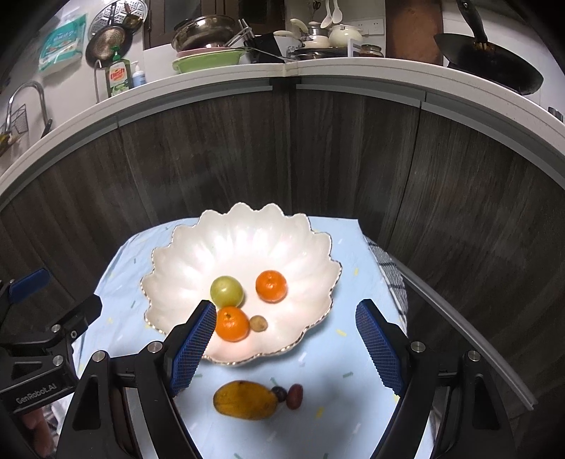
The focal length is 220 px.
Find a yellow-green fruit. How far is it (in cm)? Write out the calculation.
Location: (226, 291)
Endpoints: (209, 294), (243, 289)
Apparent size = sqrt((243 - 209)^2 + (294 - 289)^2) = 34 px
Actual size ≈ 4.8 cm
Depth = focal length * actual size / apparent size = 220 * 4.8 / 34 = 31.1 cm
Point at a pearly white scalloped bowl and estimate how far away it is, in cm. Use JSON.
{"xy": [244, 244], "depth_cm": 39.7}
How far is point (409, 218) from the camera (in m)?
0.36
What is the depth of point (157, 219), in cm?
51.5
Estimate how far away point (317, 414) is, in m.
0.19
